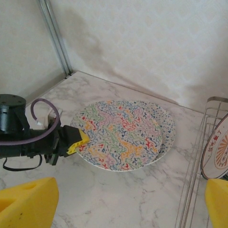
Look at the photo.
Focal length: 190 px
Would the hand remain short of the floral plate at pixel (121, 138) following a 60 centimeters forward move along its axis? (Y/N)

N

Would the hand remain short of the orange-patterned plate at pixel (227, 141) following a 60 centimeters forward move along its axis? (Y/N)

N

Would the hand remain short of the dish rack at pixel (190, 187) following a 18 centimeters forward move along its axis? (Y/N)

Y

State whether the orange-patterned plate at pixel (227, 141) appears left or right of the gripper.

Right for the orange-patterned plate at pixel (227, 141).

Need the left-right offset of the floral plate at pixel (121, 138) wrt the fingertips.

Probably 1.1 inches to the left.

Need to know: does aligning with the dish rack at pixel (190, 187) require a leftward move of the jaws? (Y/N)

N

